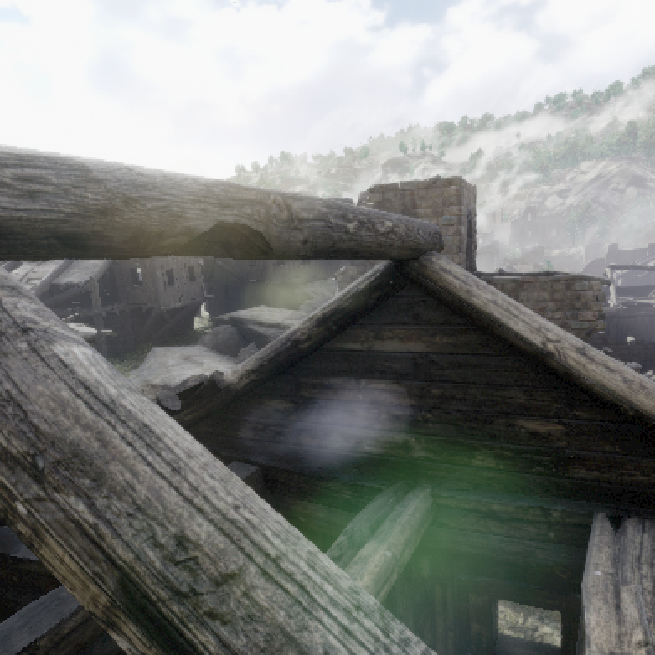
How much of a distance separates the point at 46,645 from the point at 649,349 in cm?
4182

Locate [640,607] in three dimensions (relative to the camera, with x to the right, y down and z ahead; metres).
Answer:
(2.17, 1.95, 3.69)

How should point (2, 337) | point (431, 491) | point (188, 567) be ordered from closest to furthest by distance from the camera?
point (188, 567) → point (2, 337) → point (431, 491)

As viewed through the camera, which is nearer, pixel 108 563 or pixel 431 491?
pixel 108 563

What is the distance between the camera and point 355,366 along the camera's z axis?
6117mm

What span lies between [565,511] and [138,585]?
5.05 metres

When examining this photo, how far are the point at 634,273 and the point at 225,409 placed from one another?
71.2 m

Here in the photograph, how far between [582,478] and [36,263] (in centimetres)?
3095

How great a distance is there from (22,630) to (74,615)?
363 mm

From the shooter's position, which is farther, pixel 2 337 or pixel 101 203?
pixel 101 203

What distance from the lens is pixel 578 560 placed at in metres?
5.16

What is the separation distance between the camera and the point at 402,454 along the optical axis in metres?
5.98

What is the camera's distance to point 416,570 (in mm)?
6161

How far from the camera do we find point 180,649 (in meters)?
1.03

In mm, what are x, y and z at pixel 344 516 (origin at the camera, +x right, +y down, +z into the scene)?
(194, 2246, 6241)

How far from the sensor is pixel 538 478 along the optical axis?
538cm

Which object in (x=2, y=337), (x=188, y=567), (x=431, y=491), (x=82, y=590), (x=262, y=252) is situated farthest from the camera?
(x=431, y=491)

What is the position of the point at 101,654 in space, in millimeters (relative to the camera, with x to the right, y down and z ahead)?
(-1885, 2726, 4304)

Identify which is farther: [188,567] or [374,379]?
[374,379]

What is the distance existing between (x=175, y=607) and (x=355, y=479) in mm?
5283

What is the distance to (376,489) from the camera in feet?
19.6

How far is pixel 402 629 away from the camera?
1145mm

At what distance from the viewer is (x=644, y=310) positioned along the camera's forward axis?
43185 mm
